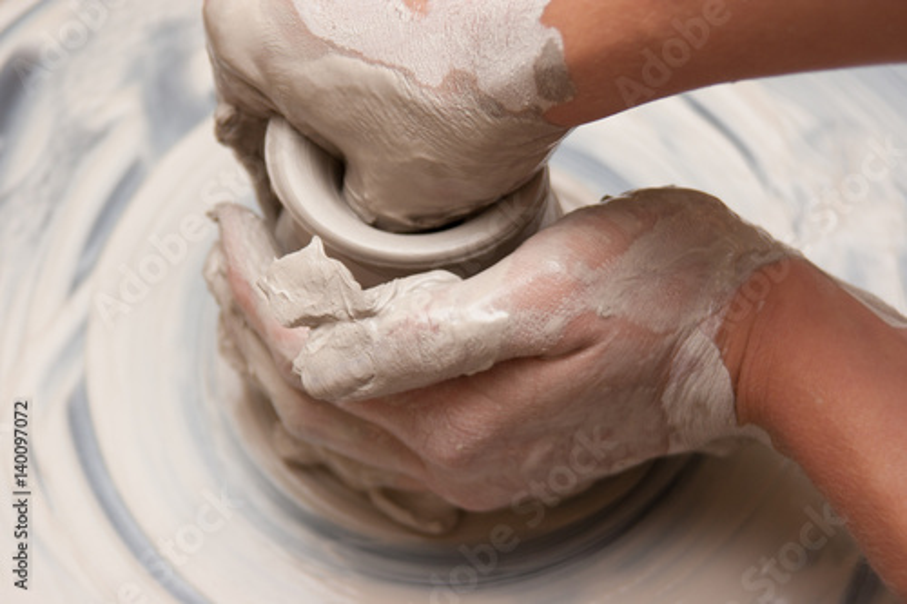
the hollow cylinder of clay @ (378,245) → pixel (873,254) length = 18.3 cm
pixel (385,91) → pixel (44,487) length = 16.9 cm
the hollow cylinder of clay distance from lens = 43.3 cm
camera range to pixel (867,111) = 56.3 cm
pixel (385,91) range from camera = 41.5 cm
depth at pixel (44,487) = 49.3 cm
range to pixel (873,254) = 53.2 cm
